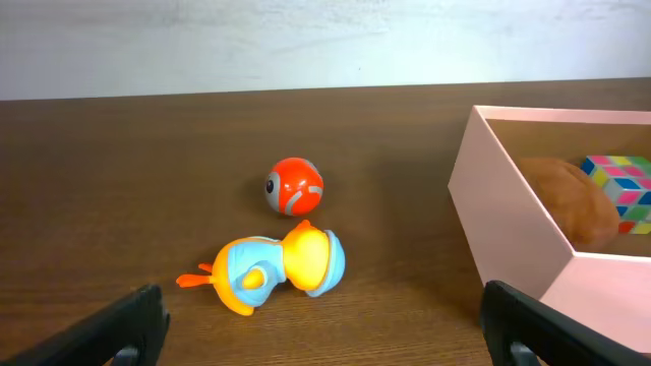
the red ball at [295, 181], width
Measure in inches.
approximately 2.2 inches

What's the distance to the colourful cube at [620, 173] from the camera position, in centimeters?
approximately 30.8 centimeters

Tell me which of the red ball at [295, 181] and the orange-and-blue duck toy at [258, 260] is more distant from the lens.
the red ball

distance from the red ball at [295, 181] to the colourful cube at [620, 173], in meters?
approximately 0.307 meters

